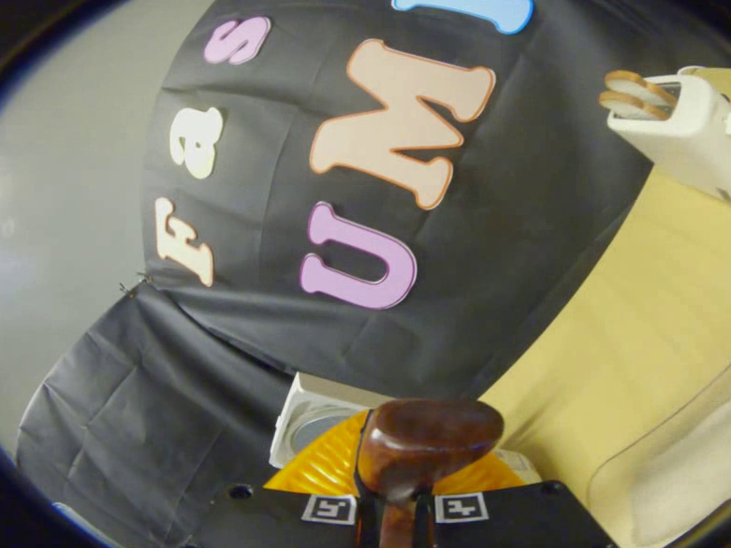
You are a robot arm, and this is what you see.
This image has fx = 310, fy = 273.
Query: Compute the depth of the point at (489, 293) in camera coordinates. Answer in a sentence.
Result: The camera sees the point at (489, 293) at a depth of 0.633 m.
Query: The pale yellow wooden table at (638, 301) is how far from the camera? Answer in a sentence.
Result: The scene depth at the pale yellow wooden table at (638, 301) is 0.308 m.
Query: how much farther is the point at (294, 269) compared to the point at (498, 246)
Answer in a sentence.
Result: From the camera, the point at (294, 269) is more distant than the point at (498, 246) by 0.197 m.
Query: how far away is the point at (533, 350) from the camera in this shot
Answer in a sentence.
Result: By my estimate, the point at (533, 350) is 0.549 m from the camera.
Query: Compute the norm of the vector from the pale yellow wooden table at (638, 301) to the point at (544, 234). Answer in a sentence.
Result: In the real scene, the pale yellow wooden table at (638, 301) and the point at (544, 234) are separated by 0.267 m, point to point.
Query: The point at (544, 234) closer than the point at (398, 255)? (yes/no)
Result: yes
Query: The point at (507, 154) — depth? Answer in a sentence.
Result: The image puts the point at (507, 154) at a depth of 0.487 m.
